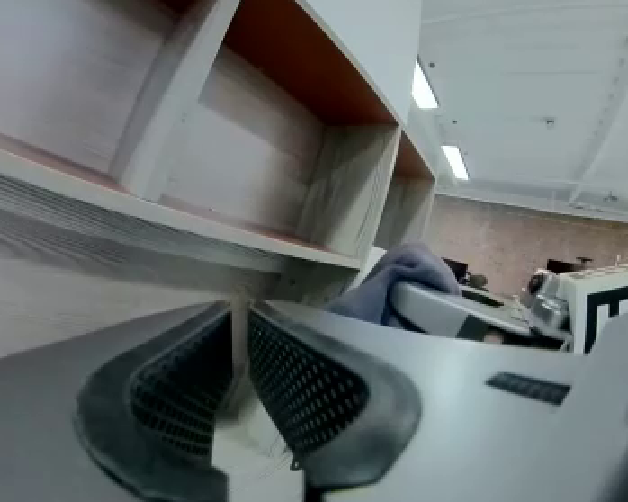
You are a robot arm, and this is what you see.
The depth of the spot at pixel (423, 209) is 0.61 m.
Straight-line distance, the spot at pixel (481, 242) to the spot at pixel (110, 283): 5.30 m.
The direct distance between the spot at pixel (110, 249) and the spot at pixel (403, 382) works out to 0.29 m.
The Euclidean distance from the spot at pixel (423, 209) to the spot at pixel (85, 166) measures 0.62 m.
